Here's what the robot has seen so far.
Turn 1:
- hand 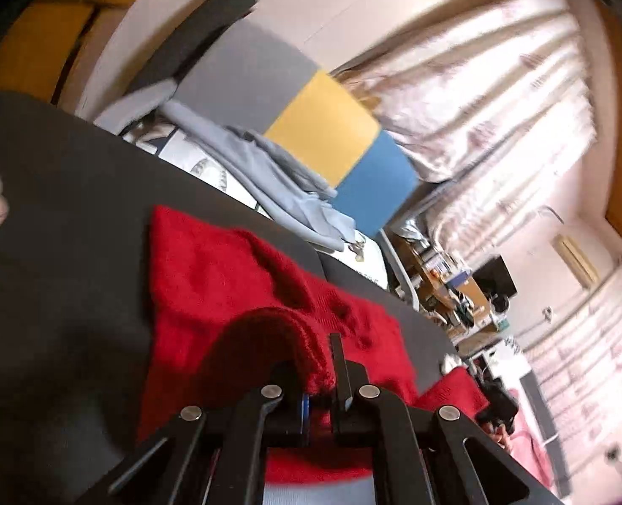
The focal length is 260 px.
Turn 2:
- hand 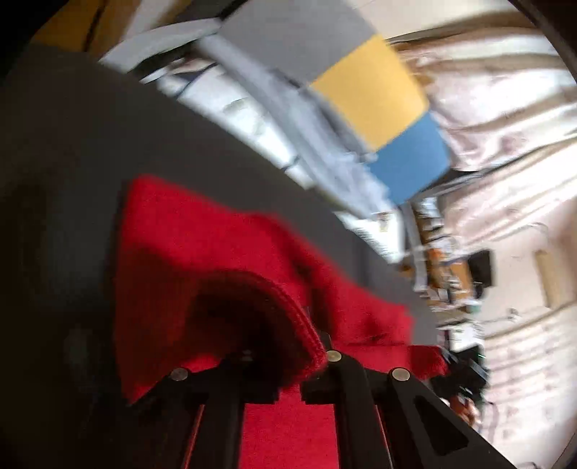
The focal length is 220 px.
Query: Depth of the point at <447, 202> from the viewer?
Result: Its depth is about 114.3 cm.
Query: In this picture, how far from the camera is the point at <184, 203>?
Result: I'd say 16.5 cm.
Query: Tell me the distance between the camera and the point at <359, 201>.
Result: It's 66.6 cm away.
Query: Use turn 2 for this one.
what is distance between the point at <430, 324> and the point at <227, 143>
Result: Somewhere around 90.3 cm.
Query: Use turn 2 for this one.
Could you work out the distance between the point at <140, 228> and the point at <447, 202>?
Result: Roughly 155.8 cm.
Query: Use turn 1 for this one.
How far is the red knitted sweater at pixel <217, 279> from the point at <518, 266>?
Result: roughly 306.4 cm
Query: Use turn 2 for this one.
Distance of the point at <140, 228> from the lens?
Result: 13.4 cm from the camera.
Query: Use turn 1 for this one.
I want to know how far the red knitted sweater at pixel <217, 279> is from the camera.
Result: Its depth is about 28.7 cm.
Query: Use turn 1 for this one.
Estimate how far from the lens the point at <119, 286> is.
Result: About 20.6 cm.
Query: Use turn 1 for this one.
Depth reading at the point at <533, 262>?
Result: It's roughly 215.6 cm from the lens.
